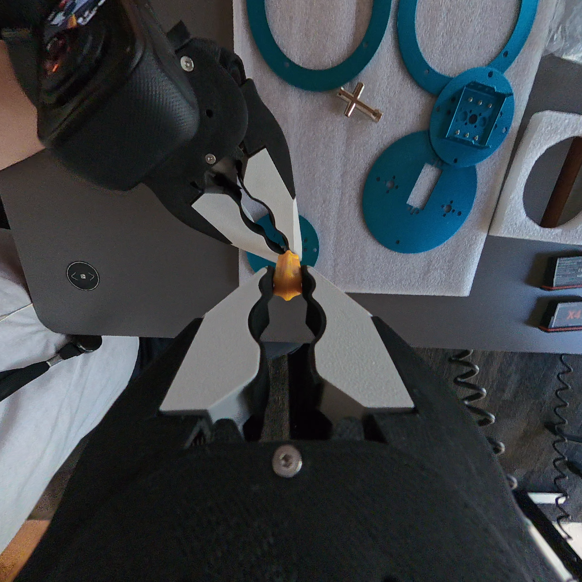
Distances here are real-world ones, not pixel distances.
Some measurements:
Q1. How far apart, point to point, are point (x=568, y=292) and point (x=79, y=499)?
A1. ~47.2 cm

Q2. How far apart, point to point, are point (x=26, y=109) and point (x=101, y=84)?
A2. ~23.3 cm

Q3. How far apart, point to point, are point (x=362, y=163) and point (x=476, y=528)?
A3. ~27.0 cm

